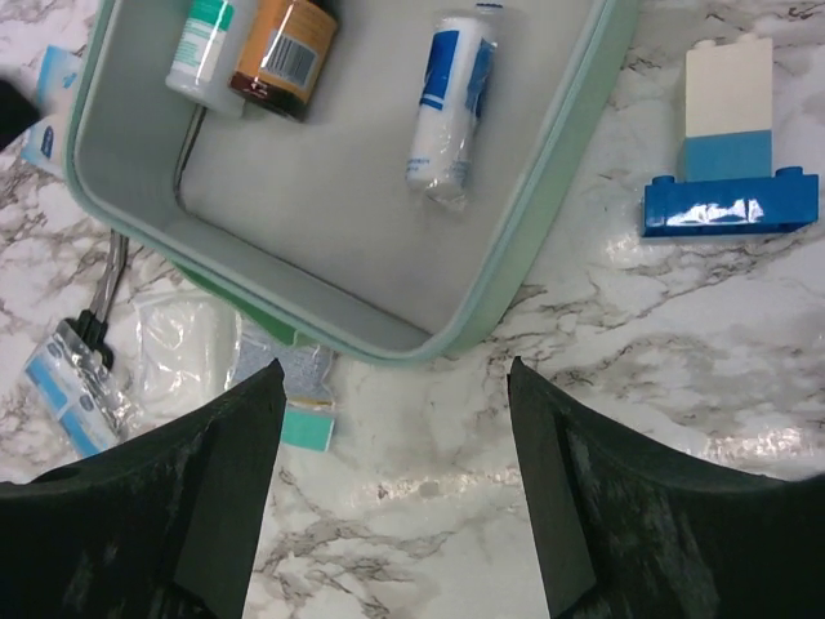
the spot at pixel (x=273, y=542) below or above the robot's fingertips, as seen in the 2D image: below
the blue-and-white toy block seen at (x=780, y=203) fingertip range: 6.9in
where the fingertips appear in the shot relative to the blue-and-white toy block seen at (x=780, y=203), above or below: below
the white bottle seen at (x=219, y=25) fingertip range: 9.9in
